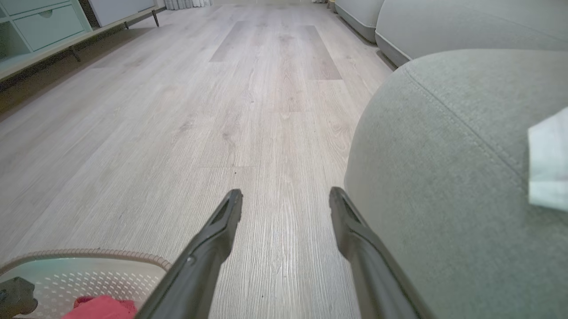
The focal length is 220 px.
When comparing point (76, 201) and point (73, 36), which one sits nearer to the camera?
point (76, 201)

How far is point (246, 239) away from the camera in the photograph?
1.592 ft

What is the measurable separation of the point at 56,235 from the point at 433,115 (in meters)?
0.773

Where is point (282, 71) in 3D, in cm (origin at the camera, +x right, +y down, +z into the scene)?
(-0.7, -48.8, 120.9)

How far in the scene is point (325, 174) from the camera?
2.040 ft

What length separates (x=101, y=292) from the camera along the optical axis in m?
0.334

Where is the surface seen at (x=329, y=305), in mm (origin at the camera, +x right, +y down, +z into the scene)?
(80, 255, 388)

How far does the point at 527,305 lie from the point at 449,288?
0.051 m

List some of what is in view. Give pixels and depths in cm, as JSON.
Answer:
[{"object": "floor", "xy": [266, 110], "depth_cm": 90.2}, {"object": "seat", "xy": [443, 200], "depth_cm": 17.4}]

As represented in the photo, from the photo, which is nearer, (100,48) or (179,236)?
(179,236)

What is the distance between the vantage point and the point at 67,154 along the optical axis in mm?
725

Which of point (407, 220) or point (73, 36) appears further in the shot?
point (73, 36)

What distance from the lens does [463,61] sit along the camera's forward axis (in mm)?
249

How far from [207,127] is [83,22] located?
128.1cm

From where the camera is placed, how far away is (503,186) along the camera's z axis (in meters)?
0.139

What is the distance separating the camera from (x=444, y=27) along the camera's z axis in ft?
2.465

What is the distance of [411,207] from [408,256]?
4.7 centimetres

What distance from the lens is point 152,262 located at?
296 mm
